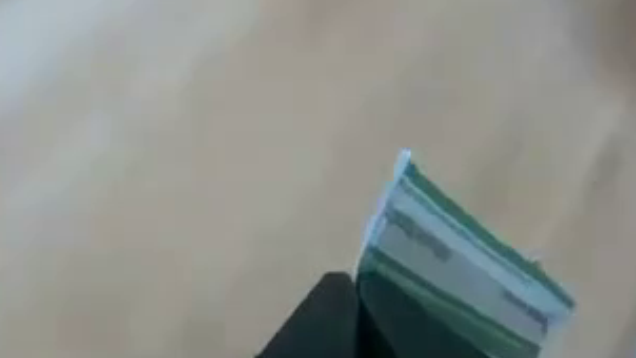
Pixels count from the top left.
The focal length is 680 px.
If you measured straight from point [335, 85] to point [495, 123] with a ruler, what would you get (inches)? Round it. 3 in
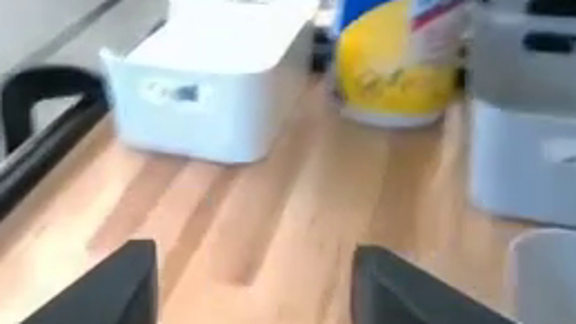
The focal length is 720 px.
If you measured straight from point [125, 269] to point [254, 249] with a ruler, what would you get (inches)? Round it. 15 in
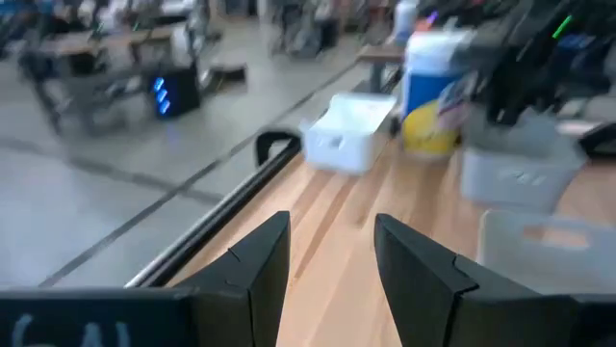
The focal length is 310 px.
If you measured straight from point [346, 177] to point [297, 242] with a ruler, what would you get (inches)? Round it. 7 in
